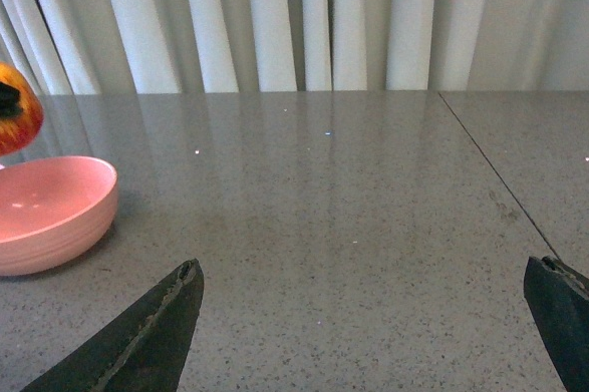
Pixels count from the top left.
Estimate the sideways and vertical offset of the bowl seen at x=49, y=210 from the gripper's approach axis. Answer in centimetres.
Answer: Shift 27.2cm left and 15.0cm down.
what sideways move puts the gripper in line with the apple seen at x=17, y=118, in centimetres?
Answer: It comes to 25.3cm left.
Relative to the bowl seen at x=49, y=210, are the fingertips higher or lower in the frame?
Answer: In the frame, the fingertips appear lower than the bowl seen at x=49, y=210.
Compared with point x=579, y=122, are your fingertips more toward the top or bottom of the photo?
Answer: The fingertips are nearer the bottom of the photo than point x=579, y=122.
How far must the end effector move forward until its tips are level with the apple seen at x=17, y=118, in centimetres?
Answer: 22.5cm ahead.
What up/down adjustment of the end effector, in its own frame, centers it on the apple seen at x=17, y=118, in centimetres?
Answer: The gripper should go 4.9cm down.
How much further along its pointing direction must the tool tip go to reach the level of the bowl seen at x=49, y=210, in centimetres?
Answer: 24.2cm along the approach axis.
